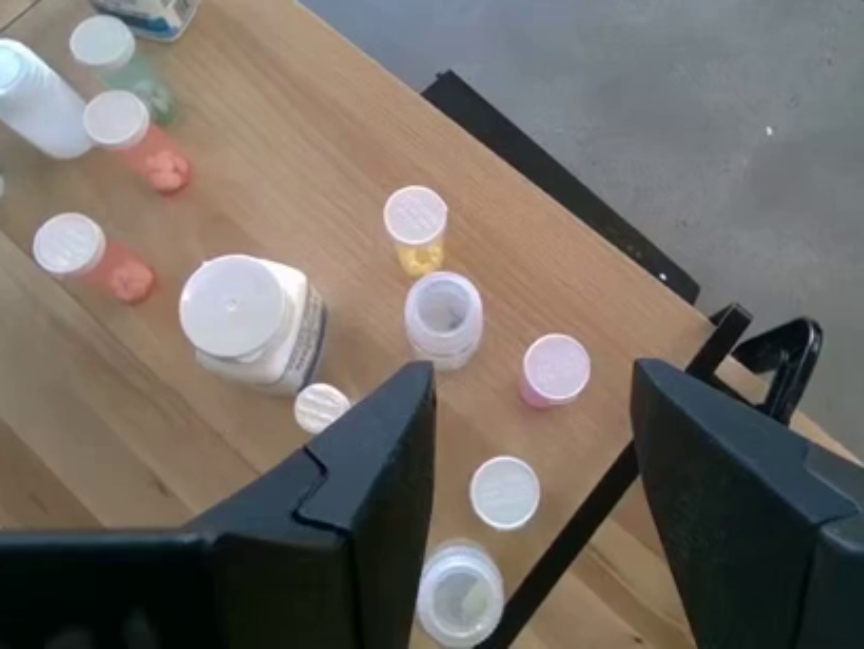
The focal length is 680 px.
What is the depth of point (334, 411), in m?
0.253
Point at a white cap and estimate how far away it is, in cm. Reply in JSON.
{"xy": [504, 483], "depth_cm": 30.1}
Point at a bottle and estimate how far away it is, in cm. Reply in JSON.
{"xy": [251, 308], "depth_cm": 25.2}
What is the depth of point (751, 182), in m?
1.483
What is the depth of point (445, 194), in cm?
35.8
